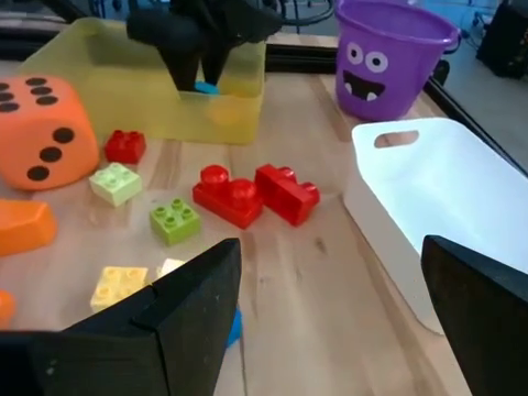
(1) To keep a napkin apart from the green block at pixel (174, 219), which side of the photo, right or left, should it be placed on?
Solution: right
(2) Would the green block at pixel (174, 219) get closer to the centre if the camera's view shifted left?
Solution: yes
